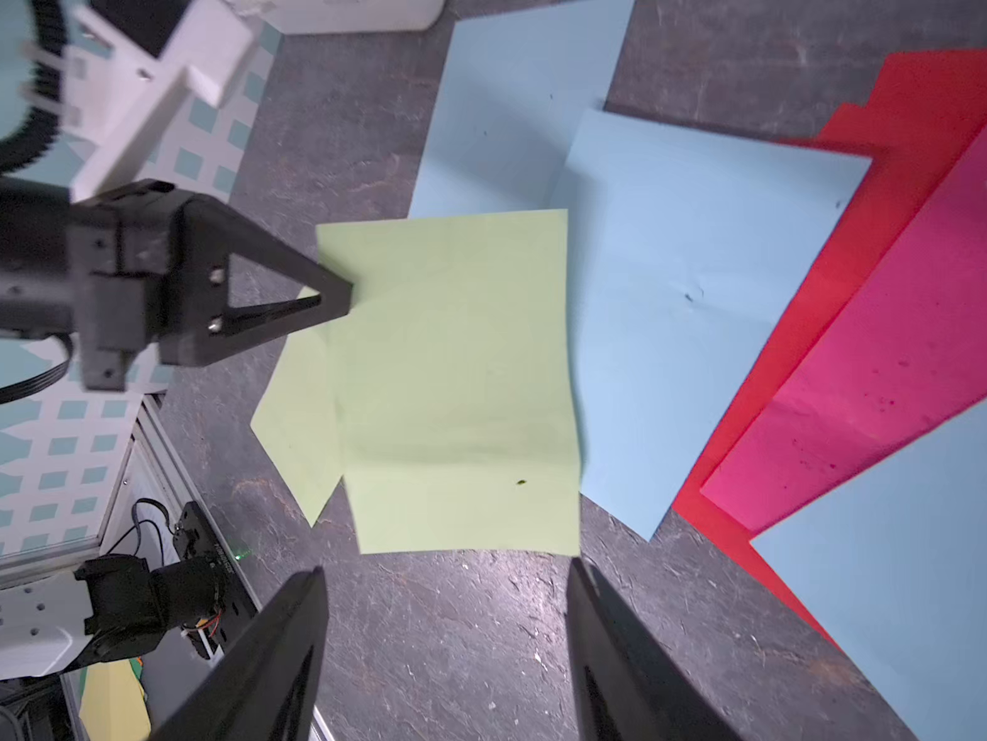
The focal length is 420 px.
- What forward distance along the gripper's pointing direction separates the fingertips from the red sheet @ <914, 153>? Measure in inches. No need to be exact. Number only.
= 6
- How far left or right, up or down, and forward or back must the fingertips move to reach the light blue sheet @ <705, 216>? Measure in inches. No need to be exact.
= right 6, then up 2, then forward 8
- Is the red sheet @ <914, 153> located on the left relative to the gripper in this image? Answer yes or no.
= No
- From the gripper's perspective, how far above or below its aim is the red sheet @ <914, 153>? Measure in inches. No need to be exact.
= up 3
